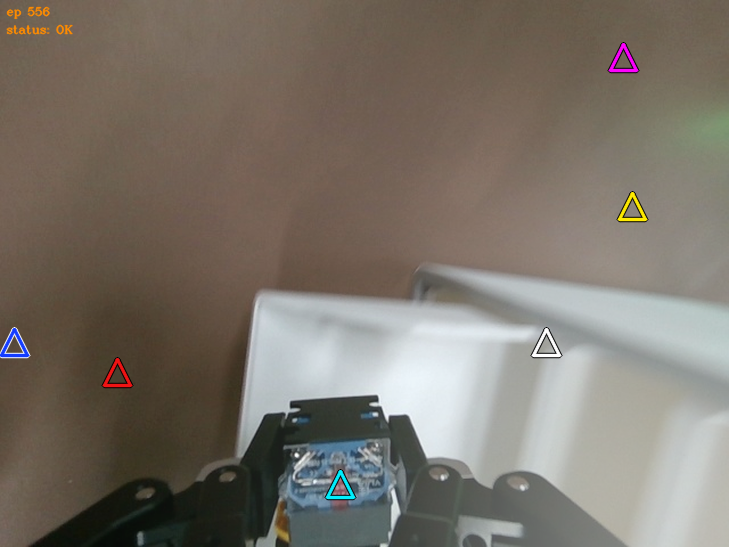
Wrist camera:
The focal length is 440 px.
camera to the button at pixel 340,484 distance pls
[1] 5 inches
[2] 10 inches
1
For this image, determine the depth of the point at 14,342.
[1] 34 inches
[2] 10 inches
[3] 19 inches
2
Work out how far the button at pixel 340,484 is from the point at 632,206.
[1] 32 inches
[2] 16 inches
2
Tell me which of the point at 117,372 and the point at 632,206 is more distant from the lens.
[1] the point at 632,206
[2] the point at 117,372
1
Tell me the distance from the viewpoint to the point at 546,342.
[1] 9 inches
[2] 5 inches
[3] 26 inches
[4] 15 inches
1
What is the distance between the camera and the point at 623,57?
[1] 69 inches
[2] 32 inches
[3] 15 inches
3
